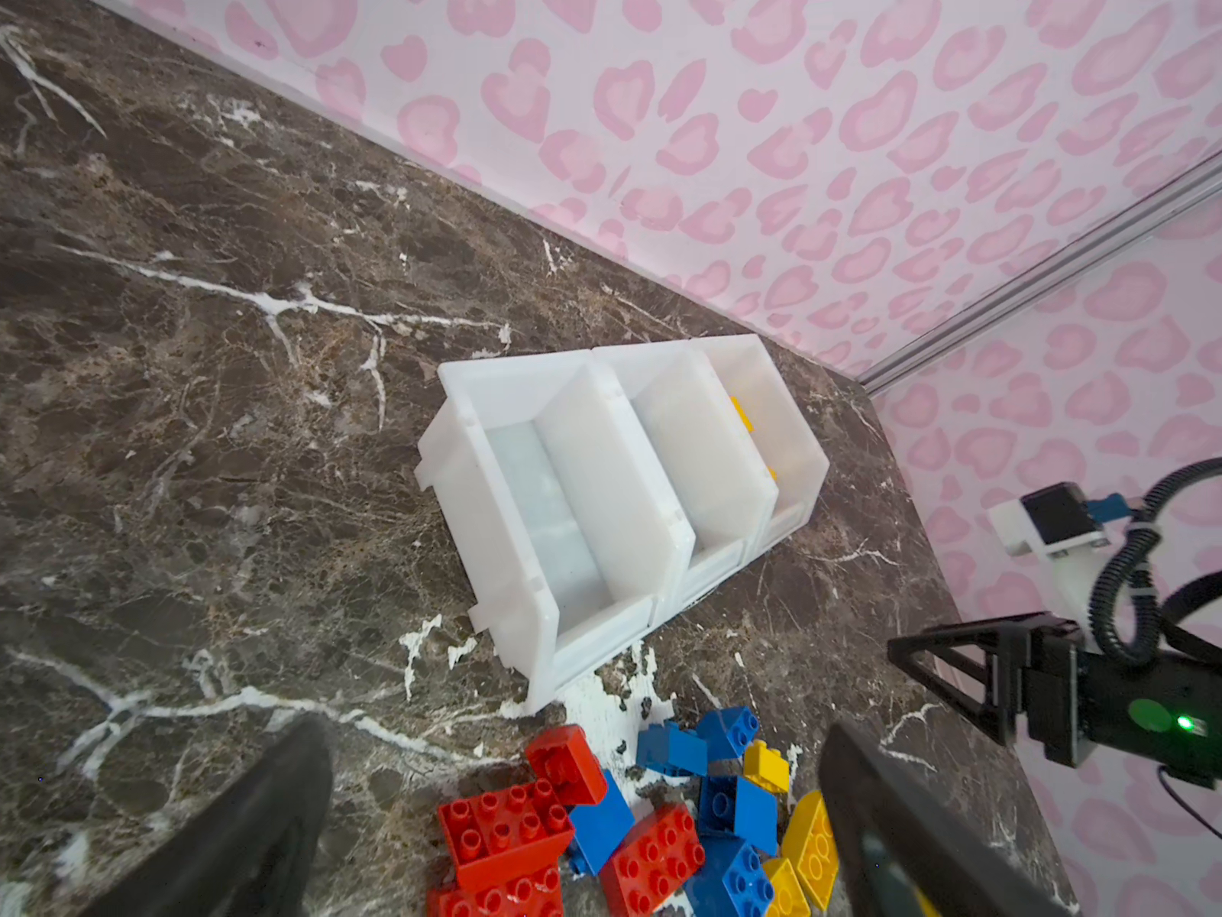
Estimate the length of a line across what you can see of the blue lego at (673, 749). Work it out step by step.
Physical size ≈ 4.5 cm
Edge pixels: (636, 749), (706, 749)
Size in pixels = 706 − 636 = 70 px
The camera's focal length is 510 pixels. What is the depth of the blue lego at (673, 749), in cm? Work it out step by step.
Distance = focal length × physical size / size in pixels = 510 × 4.5 / 70 = 32.8 cm
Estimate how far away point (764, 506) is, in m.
0.397
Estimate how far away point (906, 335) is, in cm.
80.7
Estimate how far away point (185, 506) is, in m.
0.257
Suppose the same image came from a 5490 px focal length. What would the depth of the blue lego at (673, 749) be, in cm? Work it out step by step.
Distance = focal length × physical size / size in pixels = 5490 × 4.5 / 70 = 352.9 cm
